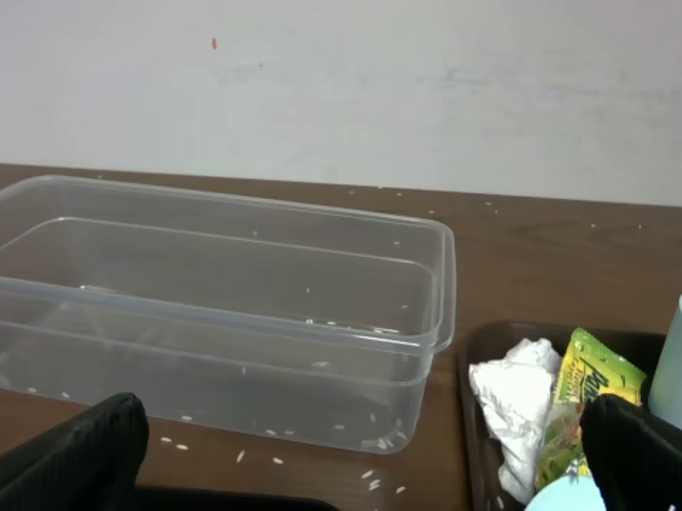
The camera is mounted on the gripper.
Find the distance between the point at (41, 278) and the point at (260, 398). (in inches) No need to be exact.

About 9 inches

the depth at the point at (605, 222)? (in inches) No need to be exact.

About 21 inches

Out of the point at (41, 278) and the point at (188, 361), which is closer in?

The point at (188, 361)

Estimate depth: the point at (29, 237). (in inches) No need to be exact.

About 14 inches

